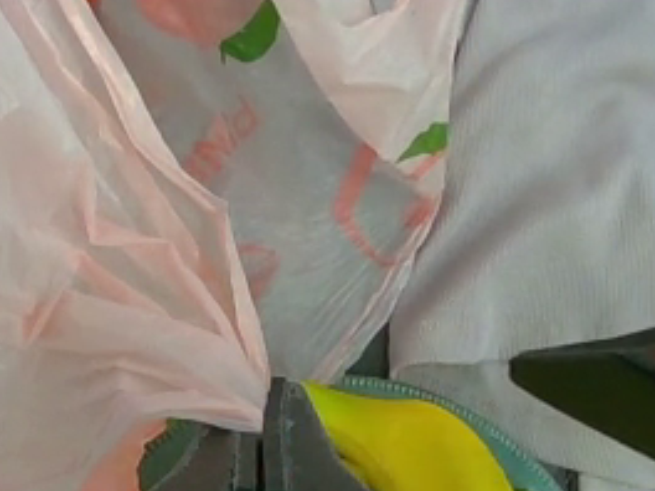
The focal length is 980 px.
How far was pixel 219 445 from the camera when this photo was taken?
0.383 feet

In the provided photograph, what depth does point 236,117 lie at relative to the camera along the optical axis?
0.382 metres

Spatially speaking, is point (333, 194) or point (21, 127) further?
point (333, 194)

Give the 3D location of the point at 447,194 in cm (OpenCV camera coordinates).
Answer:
(4.7, -2.0, 38.9)

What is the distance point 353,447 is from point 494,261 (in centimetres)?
10.7

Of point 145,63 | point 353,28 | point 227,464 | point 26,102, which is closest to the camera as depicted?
point 227,464

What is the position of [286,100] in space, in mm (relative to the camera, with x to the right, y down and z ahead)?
(-17, -59, 399)

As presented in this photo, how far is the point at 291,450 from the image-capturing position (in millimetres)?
116

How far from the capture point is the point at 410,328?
37.2 cm

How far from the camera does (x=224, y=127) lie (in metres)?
0.376

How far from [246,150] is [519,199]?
11.1cm

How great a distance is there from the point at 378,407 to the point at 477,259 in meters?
0.093

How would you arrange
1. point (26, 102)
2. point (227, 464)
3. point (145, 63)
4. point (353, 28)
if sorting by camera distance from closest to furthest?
point (227, 464) → point (26, 102) → point (353, 28) → point (145, 63)

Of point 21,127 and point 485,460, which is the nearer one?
point 21,127

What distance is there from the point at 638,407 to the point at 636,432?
11 mm

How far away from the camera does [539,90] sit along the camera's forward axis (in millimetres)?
406

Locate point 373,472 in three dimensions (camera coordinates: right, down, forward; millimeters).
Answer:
(15, 74, 314)

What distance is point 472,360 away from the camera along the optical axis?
14.73 inches

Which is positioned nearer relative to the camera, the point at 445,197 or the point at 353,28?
the point at 353,28

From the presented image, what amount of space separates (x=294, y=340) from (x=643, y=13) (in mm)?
215

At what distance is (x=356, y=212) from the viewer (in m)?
0.384

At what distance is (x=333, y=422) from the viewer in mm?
318

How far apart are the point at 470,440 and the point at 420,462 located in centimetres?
1.8
